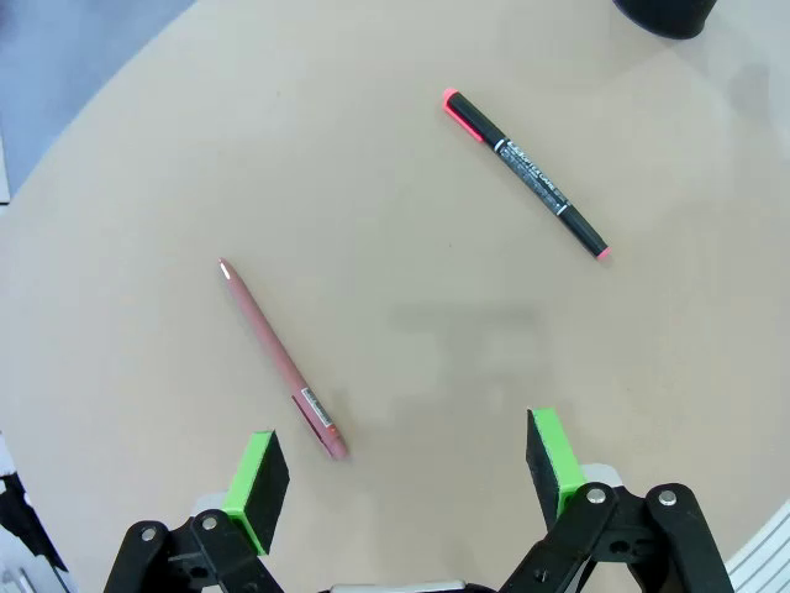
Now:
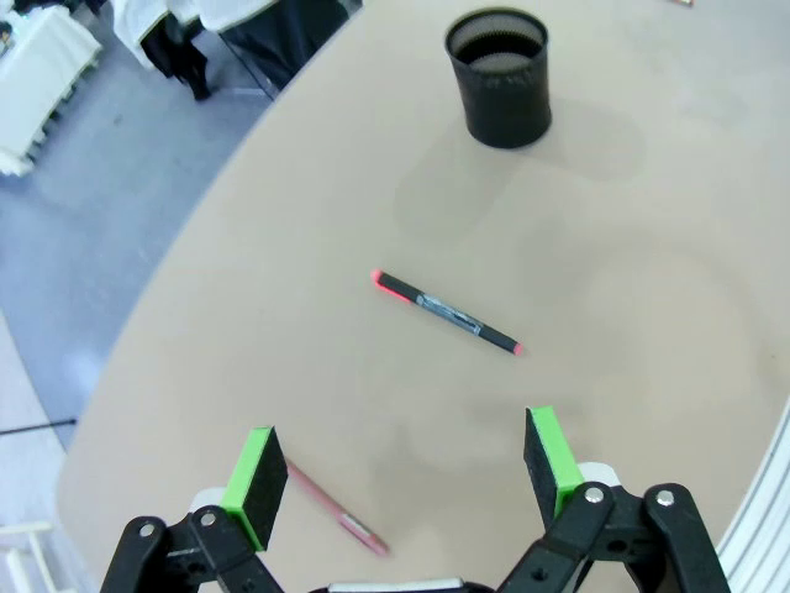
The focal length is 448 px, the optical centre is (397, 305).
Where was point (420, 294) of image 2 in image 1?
[501, 137]
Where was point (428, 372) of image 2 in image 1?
[479, 238]
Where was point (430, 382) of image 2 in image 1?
[476, 251]
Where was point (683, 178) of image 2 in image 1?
out of view
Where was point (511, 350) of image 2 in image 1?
[595, 253]
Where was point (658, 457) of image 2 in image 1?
[704, 451]
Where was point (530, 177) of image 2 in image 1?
[667, 69]
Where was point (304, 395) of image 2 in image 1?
[300, 215]
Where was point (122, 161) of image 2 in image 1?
out of view
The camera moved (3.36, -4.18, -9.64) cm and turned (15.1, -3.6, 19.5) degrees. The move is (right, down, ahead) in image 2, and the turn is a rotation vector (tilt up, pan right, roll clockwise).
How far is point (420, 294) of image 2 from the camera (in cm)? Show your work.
Same point in image 1: (501, 137)
Lens distortion: too large to triangulate
Estimated depth ≈ 36.0 cm
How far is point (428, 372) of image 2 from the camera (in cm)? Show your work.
Same point in image 1: (479, 238)
Lens distortion: small
Corrected for the turn = (479, 238) rotated by (-15.1, 3.6, -19.5) degrees = (500, 326)
Parallax in x = 500 - 428 = 72 px
Pixels from centre = 500 - 397 = 103 px
Depth = (focal length × move right - pixels from centre × move ahead) / parallax = (448 × 3.36 - 103 × (-9.64)) / 72 = (1505.28 - (-992.92)) / 72 = 2498.2 / 72 = 34.7 cm
